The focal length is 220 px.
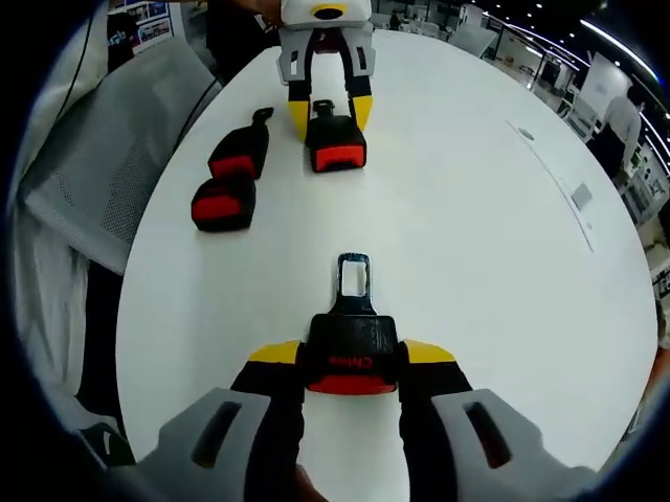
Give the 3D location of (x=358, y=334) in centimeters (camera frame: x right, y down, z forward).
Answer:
(0.9, 4.5, 11.4)

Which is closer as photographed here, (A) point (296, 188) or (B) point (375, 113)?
(A) point (296, 188)

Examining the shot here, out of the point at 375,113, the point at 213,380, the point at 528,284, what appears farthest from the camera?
the point at 375,113

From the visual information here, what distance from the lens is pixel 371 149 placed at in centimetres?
22.8

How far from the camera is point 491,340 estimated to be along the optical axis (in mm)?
131

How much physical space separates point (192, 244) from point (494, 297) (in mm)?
260

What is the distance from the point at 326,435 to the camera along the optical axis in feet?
0.333

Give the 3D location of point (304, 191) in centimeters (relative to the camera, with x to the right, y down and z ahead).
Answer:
(-3.3, -5.2, 19.2)

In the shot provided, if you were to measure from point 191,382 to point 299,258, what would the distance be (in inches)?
4.99

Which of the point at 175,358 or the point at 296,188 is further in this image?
the point at 296,188

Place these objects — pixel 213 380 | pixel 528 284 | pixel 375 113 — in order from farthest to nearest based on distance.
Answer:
pixel 375 113 → pixel 528 284 → pixel 213 380

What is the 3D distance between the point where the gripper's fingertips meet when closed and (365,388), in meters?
0.029

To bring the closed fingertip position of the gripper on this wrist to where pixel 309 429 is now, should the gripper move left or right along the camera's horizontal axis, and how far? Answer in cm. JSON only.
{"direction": "left", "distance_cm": 2.4}

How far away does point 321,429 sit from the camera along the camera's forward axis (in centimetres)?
10.4

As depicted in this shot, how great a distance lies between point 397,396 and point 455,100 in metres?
0.507

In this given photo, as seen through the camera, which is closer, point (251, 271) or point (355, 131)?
point (251, 271)

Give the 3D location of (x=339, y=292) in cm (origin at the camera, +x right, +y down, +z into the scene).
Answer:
(-0.1, 2.6, 13.7)

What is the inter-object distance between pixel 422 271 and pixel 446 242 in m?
0.038

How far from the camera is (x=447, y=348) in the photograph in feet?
0.426

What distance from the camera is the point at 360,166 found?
0.656 ft

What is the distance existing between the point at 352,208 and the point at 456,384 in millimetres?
151

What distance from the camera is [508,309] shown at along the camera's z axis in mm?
143

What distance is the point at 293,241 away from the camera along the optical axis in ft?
0.549

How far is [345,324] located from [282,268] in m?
0.066

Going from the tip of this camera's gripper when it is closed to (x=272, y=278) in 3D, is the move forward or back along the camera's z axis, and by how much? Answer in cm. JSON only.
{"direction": "forward", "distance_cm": 2.7}

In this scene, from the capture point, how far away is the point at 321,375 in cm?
10.1

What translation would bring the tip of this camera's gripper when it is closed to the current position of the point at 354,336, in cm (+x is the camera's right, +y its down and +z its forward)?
(0.3, -1.5, -1.3)
